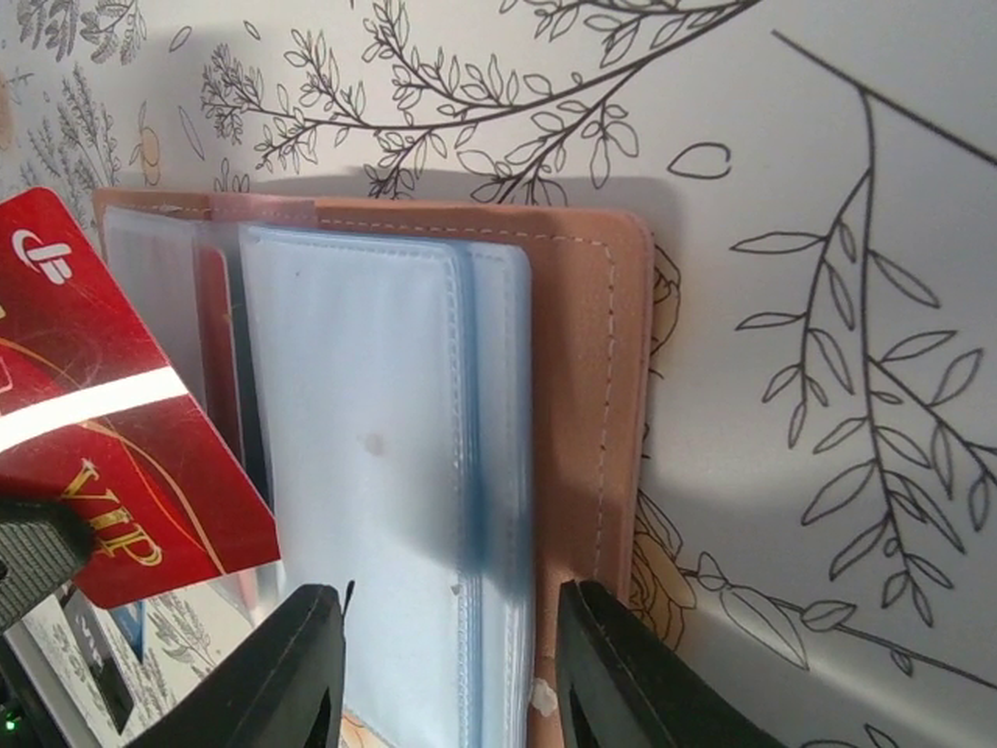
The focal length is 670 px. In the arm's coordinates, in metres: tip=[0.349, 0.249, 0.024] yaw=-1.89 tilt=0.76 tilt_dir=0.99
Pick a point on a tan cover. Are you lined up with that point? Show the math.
Tan cover: at (584, 405)
Going straight down, the gripper lands at: (483, 602)
Error right in the image ≈ 0.013 m
Error up in the image ≈ 0.032 m
Image right, in the arm's axes = (cos(yaw), sin(yaw)) = (cos(-1.89), sin(-1.89)) = (-0.314, -0.949)
Image up, in the arm's axes = (-sin(yaw), cos(yaw)) = (0.949, -0.314)
Move = error right × image right + error up × image up = 0.013 × (-0.314, -0.949) + 0.032 × (0.949, -0.314) = (0.026, -0.022) m
Goal = tip + move = (0.349, 0.249) + (0.026, -0.022) = (0.375, 0.227) m
Length of the move = √(0.026² + (-0.022)²) = 0.034 m
Lined up (within 0.02 m)? 0.034 ≥ 0.02, so no
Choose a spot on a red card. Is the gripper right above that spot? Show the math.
Red card: at (47, 390)
Going straight down, the gripper lands at: (483, 602)
Error right in the image ≈ -0.083 m
Error up in the image ≈ 0.023 m
Image right, in the arm's axes = (cos(yaw), sin(yaw)) = (cos(-1.89), sin(-1.89)) = (-0.314, -0.949)
Image up, in the arm's axes = (-sin(yaw), cos(yaw)) = (0.949, -0.314)
Move = error right × image right + error up × image up = -0.083 × (-0.314, -0.949) + 0.023 × (0.949, -0.314) = (0.048, 0.072) m
Goal = tip + move = (0.349, 0.249) + (0.048, 0.072) = (0.397, 0.321) m
Length of the move = √(0.048² + 0.072²) = 0.087 m
Lined up (within 0.02 m)? 0.087 ≥ 0.02, so no
